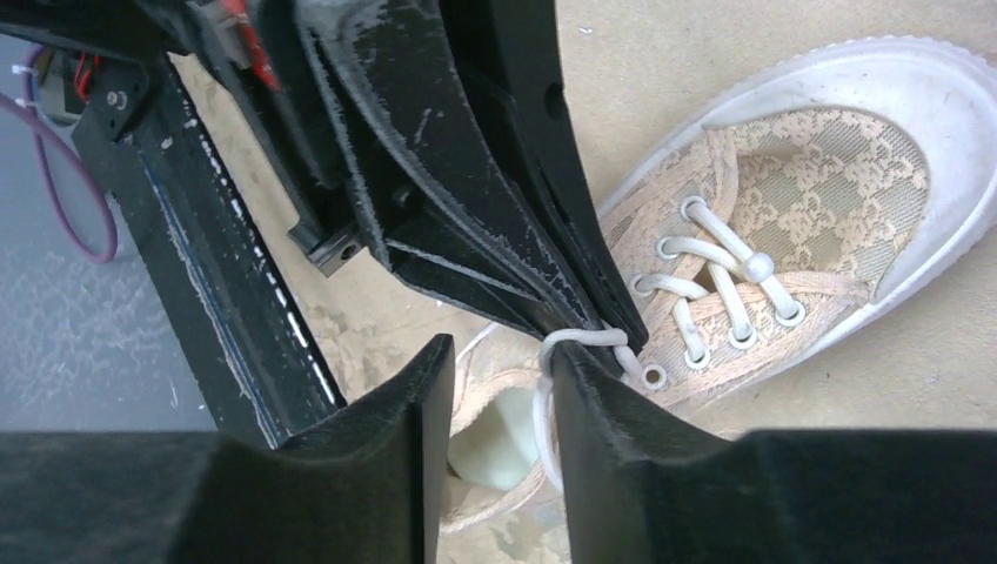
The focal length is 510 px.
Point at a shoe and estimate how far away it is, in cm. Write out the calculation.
Location: (804, 205)
Opposite edges: (724, 94), (862, 326)
Size in the image = √((862 − 724)² + (326 − 94)²) = 270 px
Real size ≈ 8.8 cm
Depth = focal length × real size / size in the image = 510 × 8.8 / 270 = 16.6 cm
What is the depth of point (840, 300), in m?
0.158
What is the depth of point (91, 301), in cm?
43.2
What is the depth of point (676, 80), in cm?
21.7
